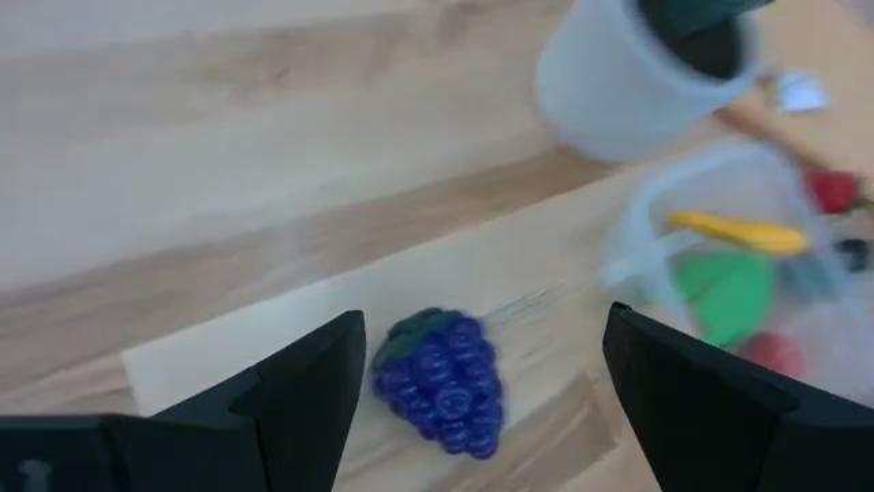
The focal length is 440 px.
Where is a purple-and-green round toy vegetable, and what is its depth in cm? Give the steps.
Pixel: (434, 369)
Edges: (385, 340), (503, 410)
Size in the image = √((503 − 385)² + (410 − 340)²) = 137 px
Actual size ≈ 5.4 cm
Depth = focal length × actual size ÷ size in the image = 440 × 5.4 ÷ 137 = 17.3 cm
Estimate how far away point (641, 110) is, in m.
0.221
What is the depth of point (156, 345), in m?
0.172
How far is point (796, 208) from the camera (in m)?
0.242
